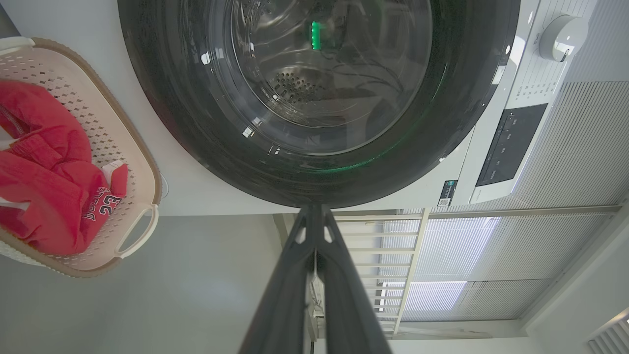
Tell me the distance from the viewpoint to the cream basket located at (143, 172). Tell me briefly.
Looks like 421 millimetres.
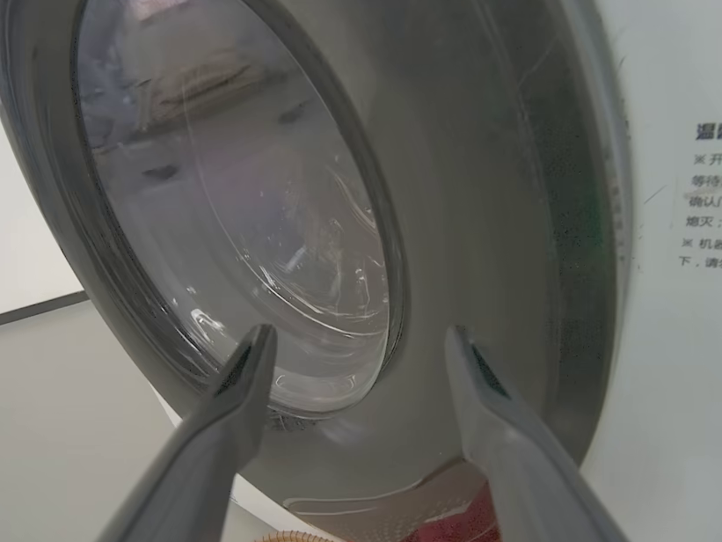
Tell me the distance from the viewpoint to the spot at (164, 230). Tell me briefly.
Looks like 345 millimetres.
